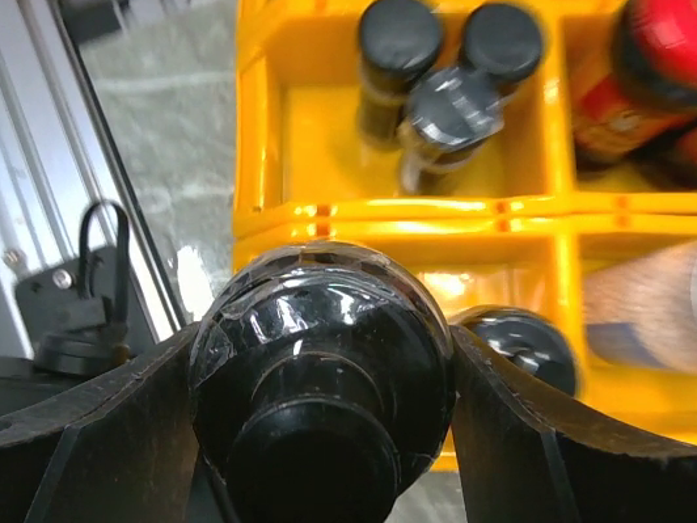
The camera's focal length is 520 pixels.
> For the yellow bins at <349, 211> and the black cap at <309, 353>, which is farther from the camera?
The yellow bins is the farther one.
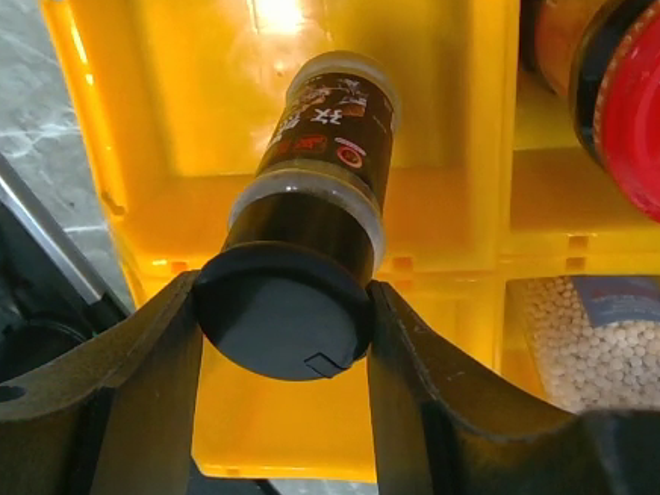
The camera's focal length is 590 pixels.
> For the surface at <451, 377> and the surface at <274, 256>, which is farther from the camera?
The surface at <274, 256> is the farther one.
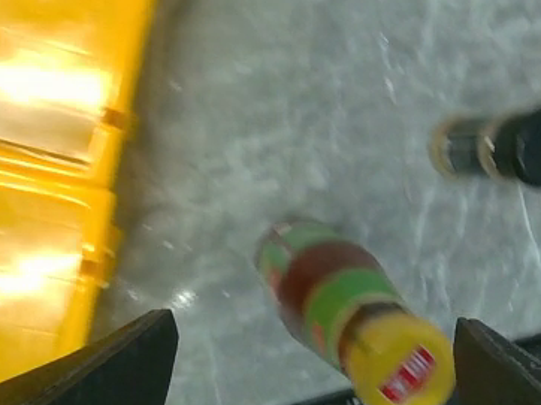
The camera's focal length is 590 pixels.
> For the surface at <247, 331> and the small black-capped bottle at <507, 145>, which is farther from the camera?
The surface at <247, 331> is the farther one.
